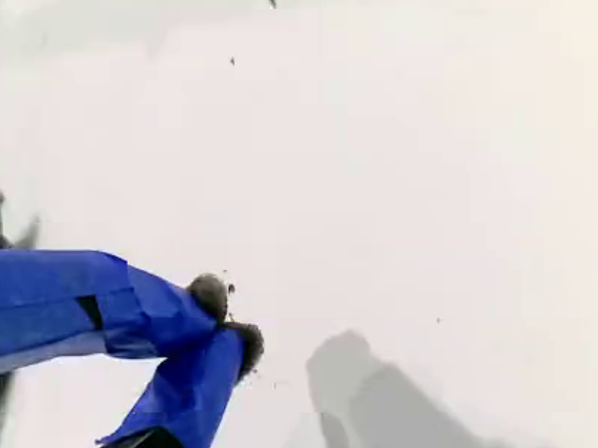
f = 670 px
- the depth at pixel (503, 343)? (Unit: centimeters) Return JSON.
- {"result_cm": 11.7}
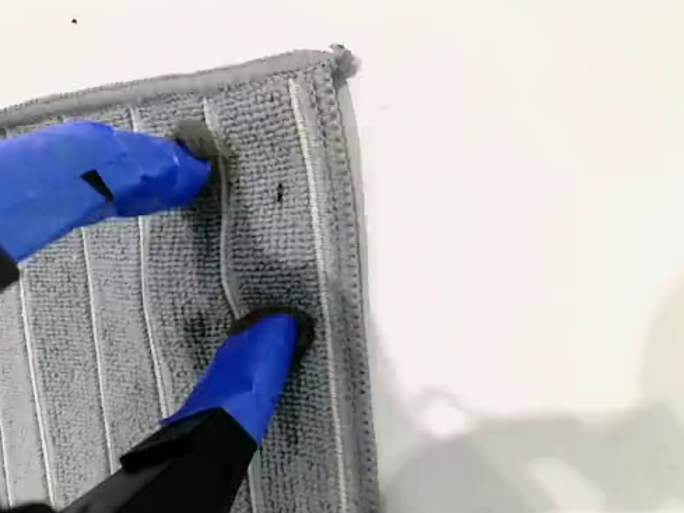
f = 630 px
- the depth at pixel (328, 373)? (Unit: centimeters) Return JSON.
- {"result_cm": 13.1}
